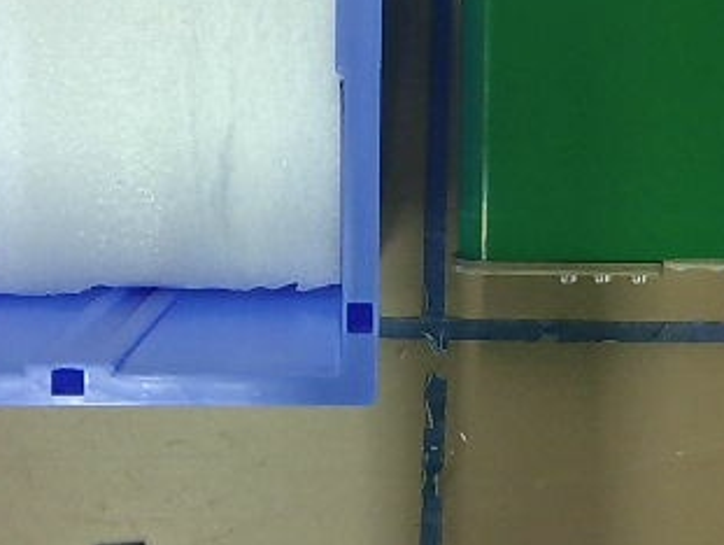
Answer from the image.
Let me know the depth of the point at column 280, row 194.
455 mm.
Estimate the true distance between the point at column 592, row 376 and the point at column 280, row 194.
171 mm.
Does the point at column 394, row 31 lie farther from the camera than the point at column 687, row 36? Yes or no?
Yes.
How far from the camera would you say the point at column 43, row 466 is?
512 mm.
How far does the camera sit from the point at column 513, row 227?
420 mm.
